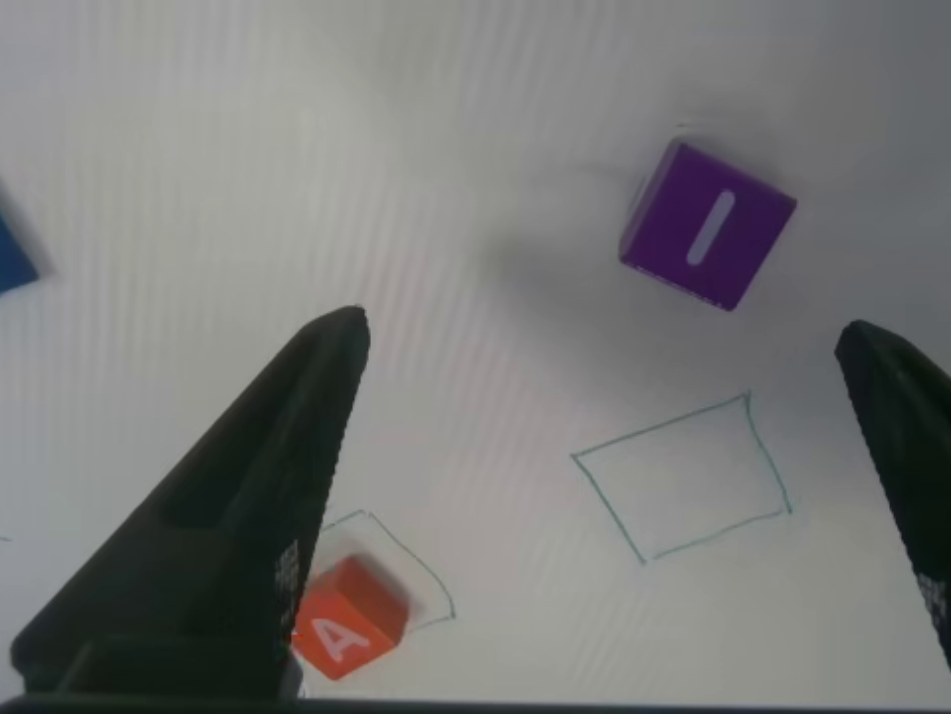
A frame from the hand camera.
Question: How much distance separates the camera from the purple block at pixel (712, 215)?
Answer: The depth is 0.142 m.

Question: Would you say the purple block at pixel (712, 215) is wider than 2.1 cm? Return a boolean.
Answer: True

